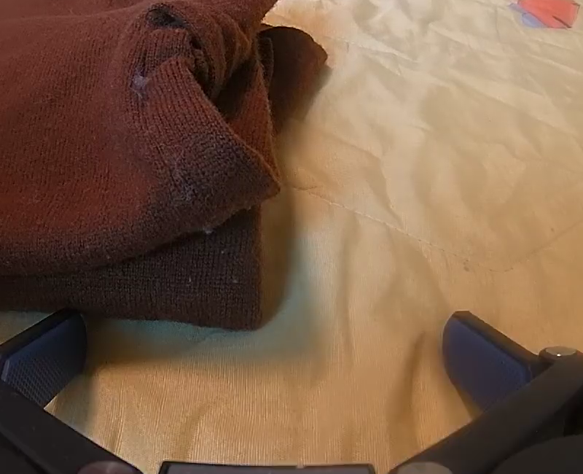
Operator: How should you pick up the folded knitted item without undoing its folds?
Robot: Grip all of its layers together at a folded edge and lift slowly, keeping it level.
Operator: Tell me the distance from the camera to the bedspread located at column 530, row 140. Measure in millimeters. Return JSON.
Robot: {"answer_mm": 218}
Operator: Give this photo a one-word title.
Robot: Knitwear
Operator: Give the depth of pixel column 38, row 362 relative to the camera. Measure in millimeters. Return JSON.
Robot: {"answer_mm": 99}
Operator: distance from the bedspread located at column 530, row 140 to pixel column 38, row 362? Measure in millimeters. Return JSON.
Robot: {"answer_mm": 207}
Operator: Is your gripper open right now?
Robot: Yes, its two fingers are spread apart.
